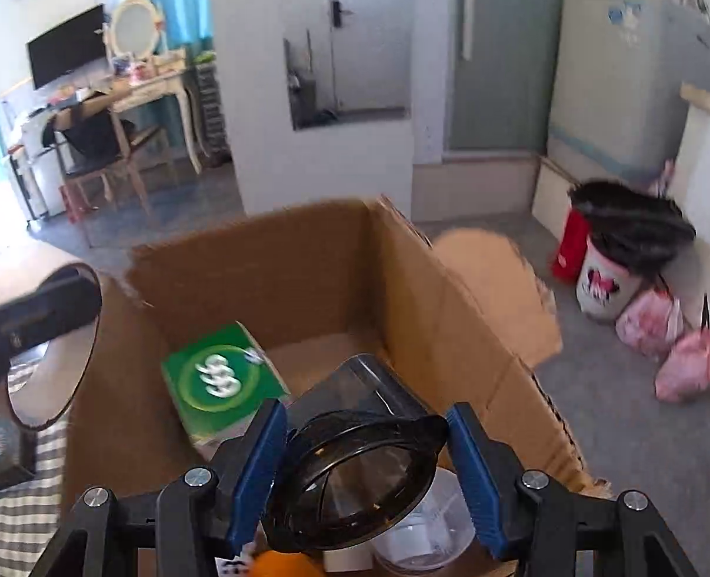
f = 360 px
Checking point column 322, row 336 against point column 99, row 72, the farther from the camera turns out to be point column 99, row 72.
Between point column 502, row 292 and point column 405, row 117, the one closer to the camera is point column 502, row 292.
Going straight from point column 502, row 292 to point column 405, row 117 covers 114.1 centimetres.
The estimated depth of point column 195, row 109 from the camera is 195.1 centimetres.
